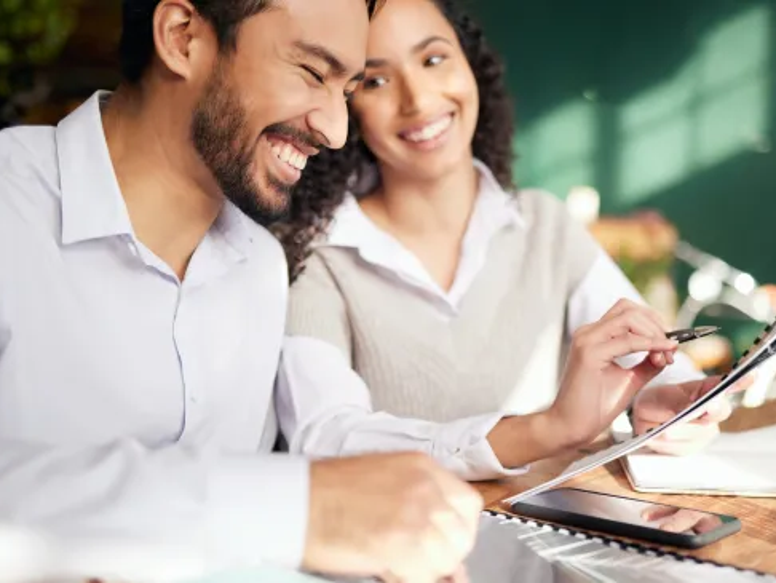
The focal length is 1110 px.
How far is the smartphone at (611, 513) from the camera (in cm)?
108.9
